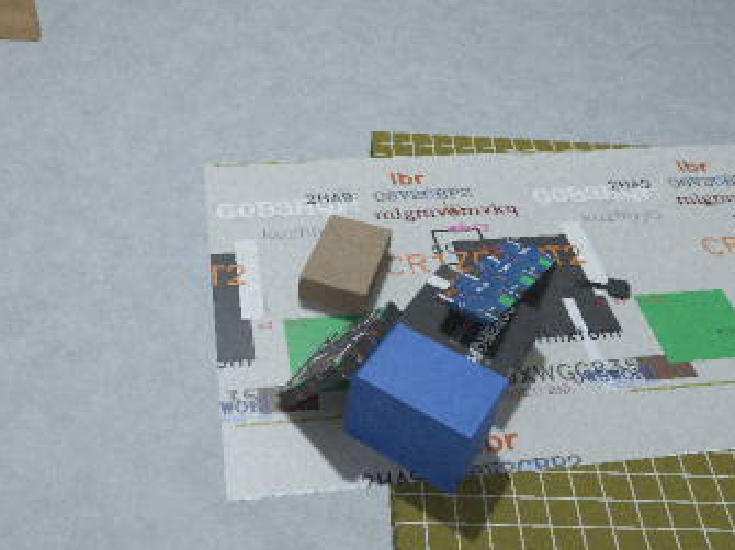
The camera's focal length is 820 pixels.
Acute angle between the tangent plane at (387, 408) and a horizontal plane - 89 degrees
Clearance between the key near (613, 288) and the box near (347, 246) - 6.3 in
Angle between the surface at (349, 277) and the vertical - 89 degrees
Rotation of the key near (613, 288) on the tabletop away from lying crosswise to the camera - 8 degrees
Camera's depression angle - 45 degrees
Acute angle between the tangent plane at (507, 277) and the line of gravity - 70 degrees
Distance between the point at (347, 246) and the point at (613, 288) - 9.0 in
